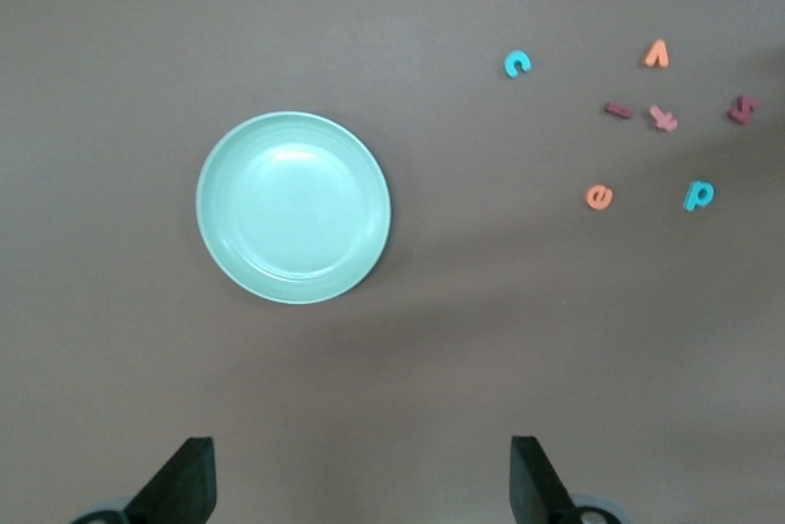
The hand-frame displacement from the fingertips to the green plate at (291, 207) is 101 millimetres to the left, 83 millimetres up and 375 millimetres forward.
